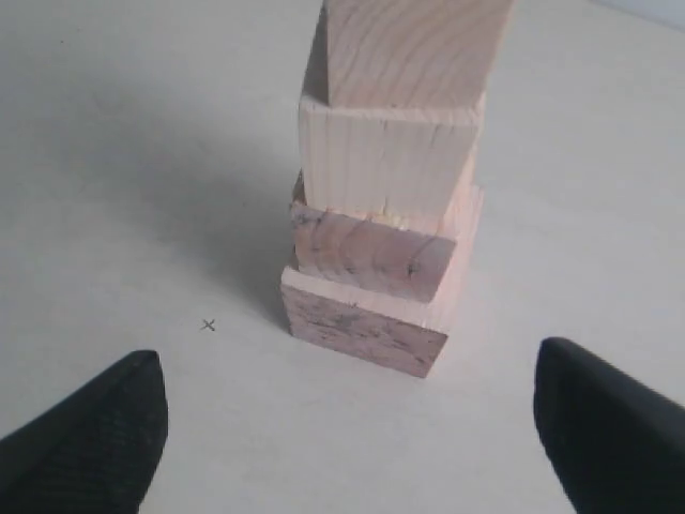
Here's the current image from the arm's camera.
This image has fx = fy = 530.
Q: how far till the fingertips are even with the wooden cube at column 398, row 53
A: about 2.5 cm
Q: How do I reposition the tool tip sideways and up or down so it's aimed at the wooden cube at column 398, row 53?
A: 1.2 cm to the right and 7.1 cm up
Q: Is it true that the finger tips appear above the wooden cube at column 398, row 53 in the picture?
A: no
